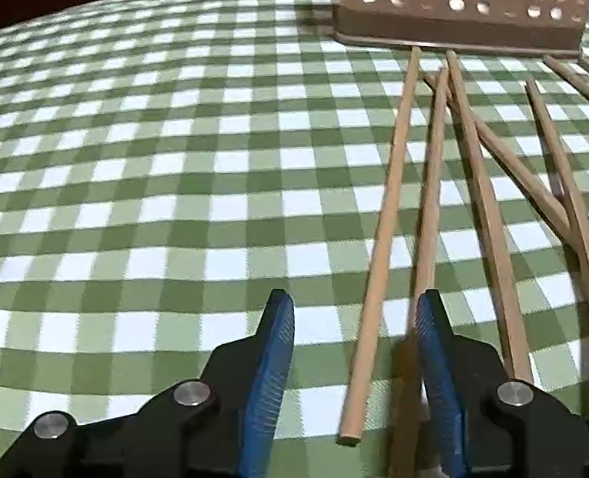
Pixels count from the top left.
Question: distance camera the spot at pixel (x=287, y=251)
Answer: approx. 168 mm

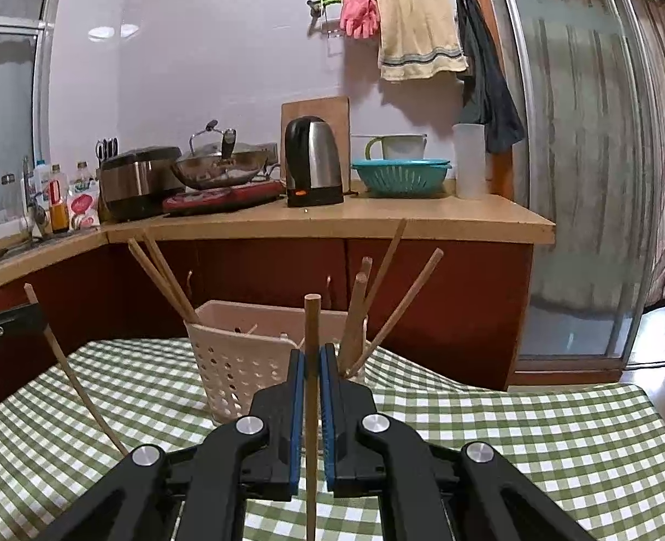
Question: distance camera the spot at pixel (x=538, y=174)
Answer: approx. 1044 mm

